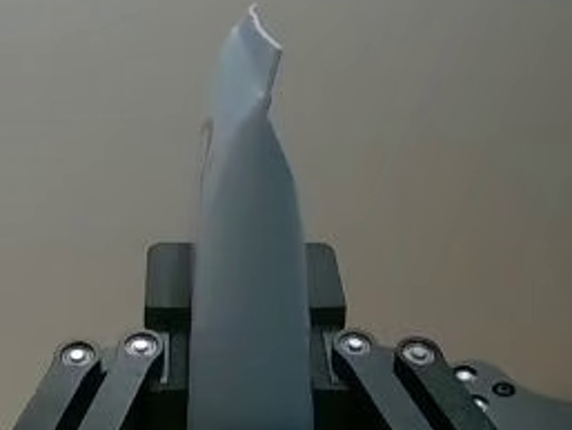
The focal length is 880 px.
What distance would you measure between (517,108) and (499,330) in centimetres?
15.2

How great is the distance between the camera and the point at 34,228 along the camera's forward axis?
44.4cm

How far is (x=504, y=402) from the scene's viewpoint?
207mm

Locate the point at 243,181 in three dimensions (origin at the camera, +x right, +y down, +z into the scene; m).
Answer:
(-0.007, -0.006, 0.150)

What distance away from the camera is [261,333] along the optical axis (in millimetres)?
149

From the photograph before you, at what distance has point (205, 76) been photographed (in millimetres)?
472

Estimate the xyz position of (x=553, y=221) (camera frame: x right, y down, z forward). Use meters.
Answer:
(0.182, 0.003, 0.622)

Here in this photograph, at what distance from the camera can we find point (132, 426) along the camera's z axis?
0.490 feet

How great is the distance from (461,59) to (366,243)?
131mm

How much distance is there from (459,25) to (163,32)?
0.648ft

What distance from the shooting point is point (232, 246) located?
150 millimetres

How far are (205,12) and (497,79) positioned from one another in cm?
21.0

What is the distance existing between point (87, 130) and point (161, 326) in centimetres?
30.3

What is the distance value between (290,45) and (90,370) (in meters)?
0.365

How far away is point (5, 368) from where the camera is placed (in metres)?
0.453

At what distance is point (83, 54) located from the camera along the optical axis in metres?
0.437

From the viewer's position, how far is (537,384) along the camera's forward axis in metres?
0.649

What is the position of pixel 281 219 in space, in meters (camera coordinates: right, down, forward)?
(-0.001, 0.000, 0.151)
